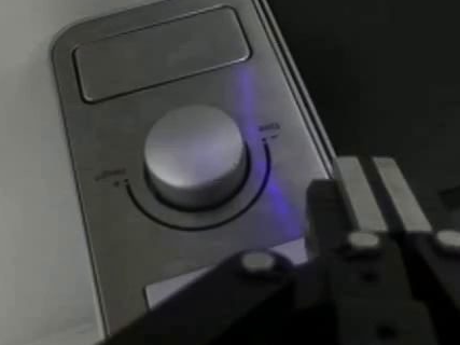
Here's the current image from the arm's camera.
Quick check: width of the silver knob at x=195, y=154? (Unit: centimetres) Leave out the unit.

3.0

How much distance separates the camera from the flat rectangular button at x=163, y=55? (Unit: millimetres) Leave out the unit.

254

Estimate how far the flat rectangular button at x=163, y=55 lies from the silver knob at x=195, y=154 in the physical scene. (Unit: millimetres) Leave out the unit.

51

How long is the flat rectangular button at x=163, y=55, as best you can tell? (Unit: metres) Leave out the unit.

0.059

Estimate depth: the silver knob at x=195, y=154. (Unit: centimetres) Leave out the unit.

21.6

